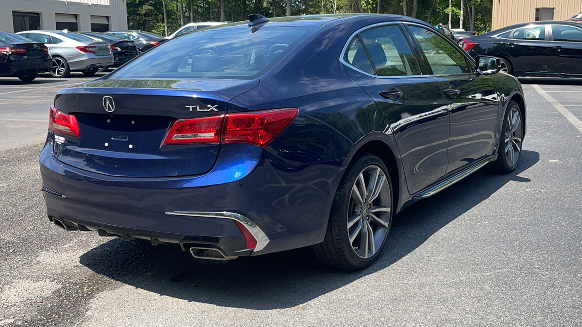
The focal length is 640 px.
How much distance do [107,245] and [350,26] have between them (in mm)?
2154

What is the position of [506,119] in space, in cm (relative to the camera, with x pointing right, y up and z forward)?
(199, 40, 594)

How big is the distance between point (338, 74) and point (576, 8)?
86.6 ft

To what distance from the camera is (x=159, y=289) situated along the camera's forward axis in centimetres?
352

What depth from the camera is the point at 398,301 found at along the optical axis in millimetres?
3304

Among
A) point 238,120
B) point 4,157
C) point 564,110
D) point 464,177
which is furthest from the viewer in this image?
point 564,110

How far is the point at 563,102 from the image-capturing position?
1167cm

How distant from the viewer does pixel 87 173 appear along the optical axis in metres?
3.37

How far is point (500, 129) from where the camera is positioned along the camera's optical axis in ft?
18.9

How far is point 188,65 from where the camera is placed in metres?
3.87

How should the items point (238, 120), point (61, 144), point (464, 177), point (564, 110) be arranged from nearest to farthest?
point (238, 120)
point (61, 144)
point (464, 177)
point (564, 110)

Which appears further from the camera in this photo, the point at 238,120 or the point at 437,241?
the point at 437,241

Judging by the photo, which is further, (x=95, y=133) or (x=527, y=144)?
(x=527, y=144)

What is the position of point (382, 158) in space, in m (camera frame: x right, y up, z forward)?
(0.57, 0.03, 4.00)

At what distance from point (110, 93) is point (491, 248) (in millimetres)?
2508

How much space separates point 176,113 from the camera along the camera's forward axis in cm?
310

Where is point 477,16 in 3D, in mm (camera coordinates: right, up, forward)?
(22154, 17554, 76262)

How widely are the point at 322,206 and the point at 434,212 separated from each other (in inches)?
71.4

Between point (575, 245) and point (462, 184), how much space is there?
1741 millimetres

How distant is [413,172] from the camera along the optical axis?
424 cm

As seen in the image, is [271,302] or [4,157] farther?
[4,157]

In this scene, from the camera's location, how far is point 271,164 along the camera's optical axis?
3.09m

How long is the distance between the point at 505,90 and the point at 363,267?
293cm
